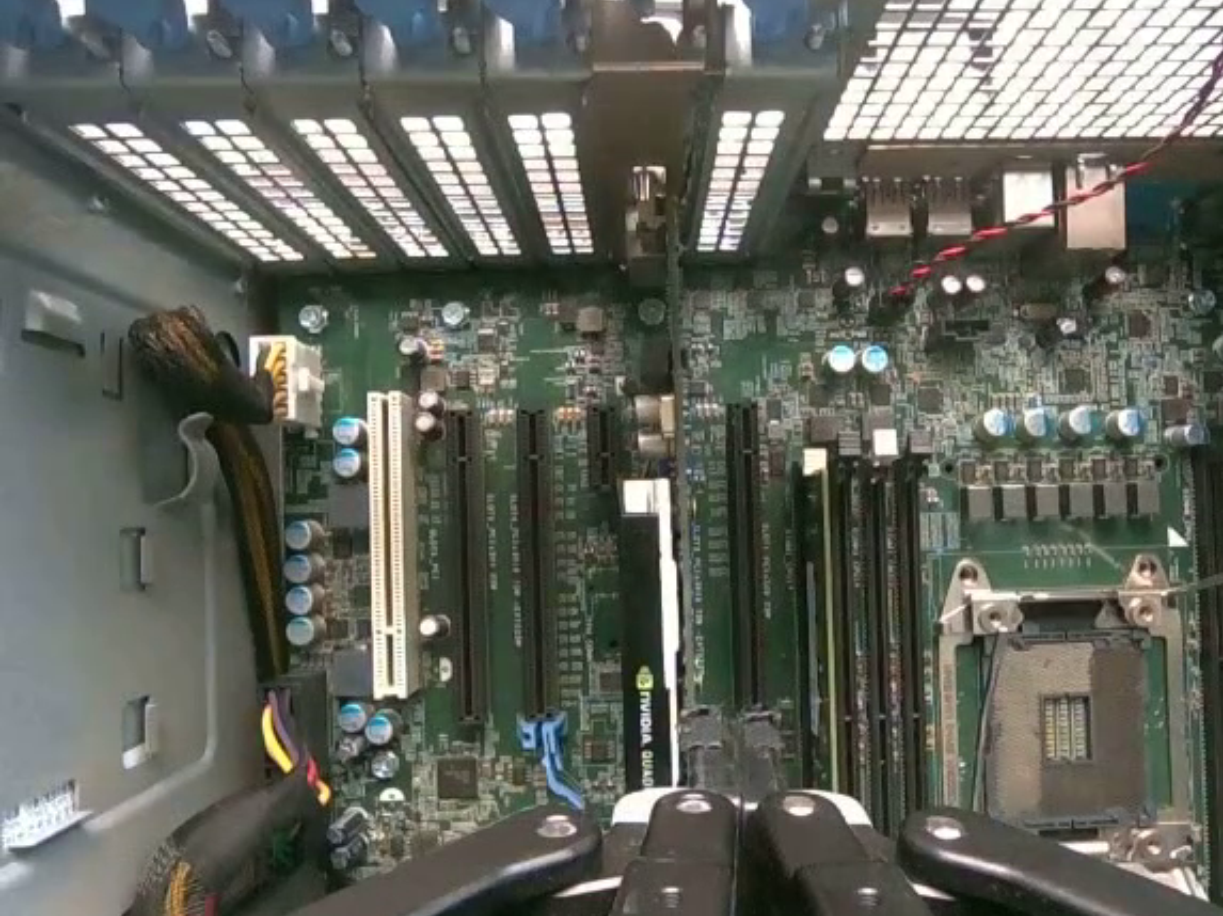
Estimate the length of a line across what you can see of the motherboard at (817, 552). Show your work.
Physical size ≈ 27.2 cm
Endpoints: (288, 567), (1201, 542)
Apparent size = √((1201 - 288)² + (567 - 542)²) = 913 px
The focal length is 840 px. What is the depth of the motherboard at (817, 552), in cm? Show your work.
Depth = focal length × physical size / apparent size = 840 × 27.2 / 913 = 25.0 cm
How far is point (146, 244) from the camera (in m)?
0.19
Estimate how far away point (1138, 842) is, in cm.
24.8
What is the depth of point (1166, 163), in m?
0.23
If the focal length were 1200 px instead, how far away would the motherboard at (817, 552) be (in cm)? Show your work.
Depth = focal length × physical size / apparent size = 1200 × 27.2 / 913 = 35.8 cm
